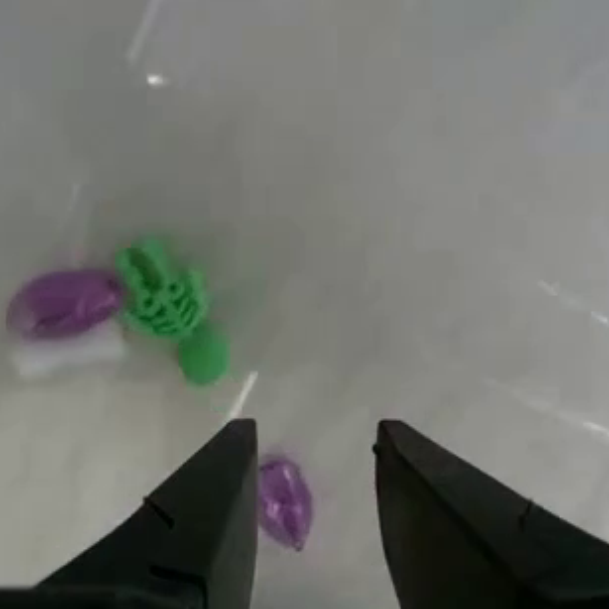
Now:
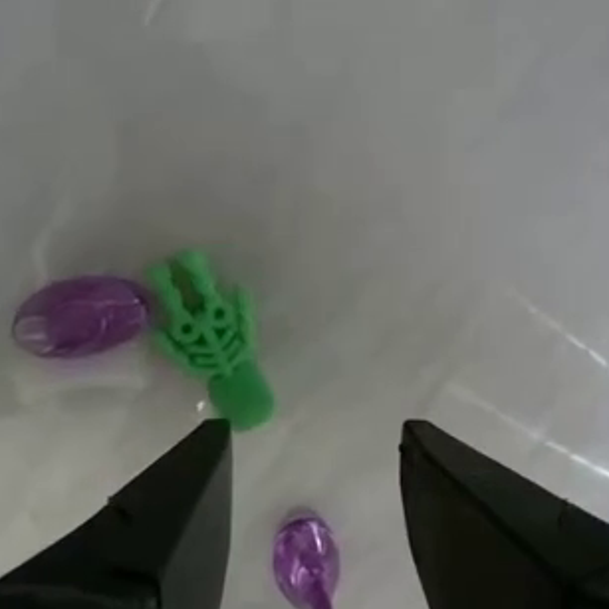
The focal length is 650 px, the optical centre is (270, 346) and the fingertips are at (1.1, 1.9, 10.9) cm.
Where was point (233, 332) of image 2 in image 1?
[186, 301]
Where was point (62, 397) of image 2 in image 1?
[54, 371]
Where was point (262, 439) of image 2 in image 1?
[229, 394]
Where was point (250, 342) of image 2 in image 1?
[203, 307]
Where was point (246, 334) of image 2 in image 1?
[198, 301]
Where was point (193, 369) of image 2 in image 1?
[159, 337]
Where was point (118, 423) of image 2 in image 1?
[104, 389]
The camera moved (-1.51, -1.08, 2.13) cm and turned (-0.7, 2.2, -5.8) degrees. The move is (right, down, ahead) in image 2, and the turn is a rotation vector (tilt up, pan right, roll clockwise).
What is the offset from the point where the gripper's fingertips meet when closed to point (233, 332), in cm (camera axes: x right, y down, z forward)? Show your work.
Same point in image 1: (186, 301)
Lens distortion: small
Without the rotation = (186, 301) rotated by (0.7, -2.2, 5.8) degrees = (166, 283)
Disparity in x = 166 − 233 = -67 px
Pixels from centre = 166 − 270 = -104 px
Depth = (focal length × move right − pixels from centre × move ahead) / disparity = (650 × (-1.51) − (-104) × 2.13) / (-67) = (-981.5 − (-221.52)) / (-67) = -759.98 / (-67) = 11.3 cm
Right of the camera = (x − centre x) × depth / focal length = (233 − 270) × 11.3 / 650 = -0.6 cm
Down from the camera = (y − centre y) × depth / focal length = (332 − 346) × 11.3 / 650 = -0.2 cm
From the fingertips = (right, down, depth) − fingertips = (-0.6, -0.2, 11.3) − (1.1, 1.9, 10.9) = (-1.7, -2.1, 0.4) cm
Is that point where the fingertips would close? no
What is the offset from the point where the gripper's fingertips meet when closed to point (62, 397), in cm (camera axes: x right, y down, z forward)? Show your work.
Same point in image 1: (54, 371)
Lens distortion: small
Without the rotation = (54, 371) rotated by (0.7, -2.2, 5.8) degrees = (25, 340)
Disparity in y = 340 − 397 = -57 px
Pixels from centre = 340 − 346 = -6 px
Depth = (focal length × move down − pixels from centre × move ahead) / disparity = (650 × (-1.08) − (-6) × 2.13) / (-57) = (-702 − (-12.78)) / (-57) = -689.22 / (-57) = 12.1 cm
Right of the camera = (x − centre x) × depth / focal length = (62 − 270) × 12.1 / 650 = -3.9 cm
Down from the camera = (y − centre y) × depth / focal length = (397 − 346) × 12.1 / 650 = 0.9 cm
From the fingertips = (right, down, depth) − fingertips = (-3.9, 0.9, 12.1) − (1.1, 1.9, 10.9) = (-5.0, -1.0, 1.2) cm
Is that point where the fingertips would close? maybe
